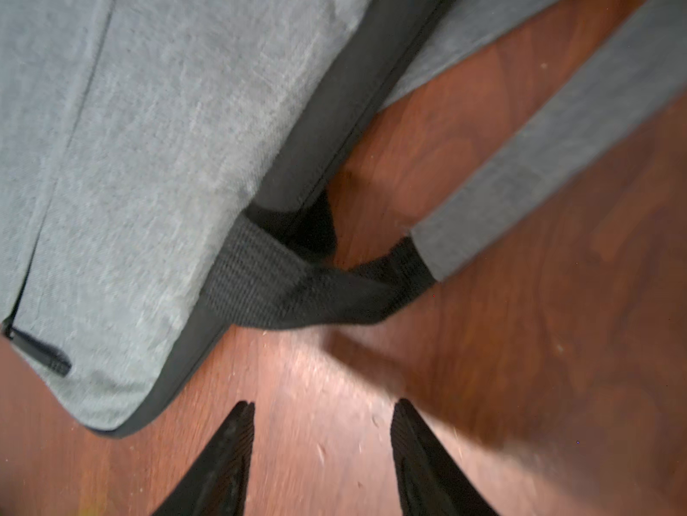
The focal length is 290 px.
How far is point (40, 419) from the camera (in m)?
0.22
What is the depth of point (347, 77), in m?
0.08
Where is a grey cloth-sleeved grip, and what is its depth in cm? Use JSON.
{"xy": [666, 38], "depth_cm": 6.9}
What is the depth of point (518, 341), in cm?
8.9
